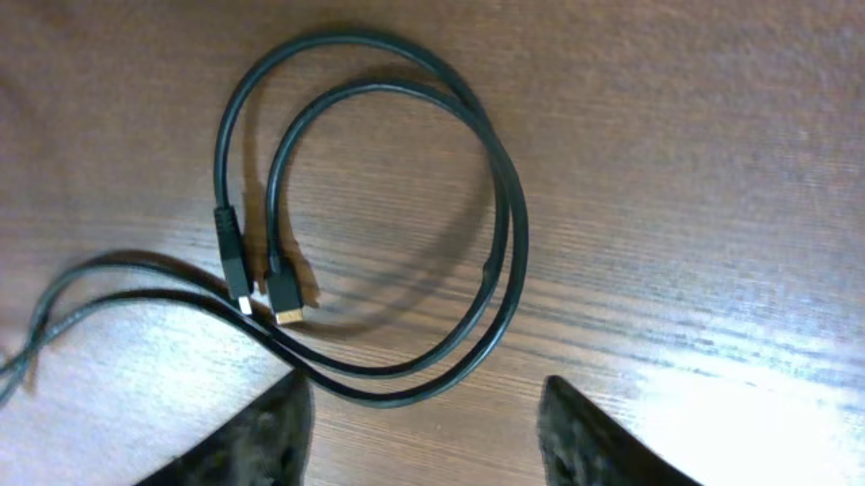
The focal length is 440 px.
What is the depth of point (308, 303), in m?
0.220
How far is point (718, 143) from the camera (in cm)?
15.6
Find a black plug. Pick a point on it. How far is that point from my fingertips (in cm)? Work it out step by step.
Where the fingertips would meet: at (427, 402), depth ≈ 9.5 cm
Black plug: at (233, 254), depth ≈ 20.7 cm
Ahead = object depth - fingertip depth = 20.7 - 9.5 = 11.2 cm
Right of the fingertips ≈ -9.3 cm
Down from the fingertips ≈ -2.9 cm
Straight-line distance = √(ahead² + right² + down²) = √(11.2² + (-9.3)² + (-2.9)²) = 14.8 cm
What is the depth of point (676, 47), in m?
0.151
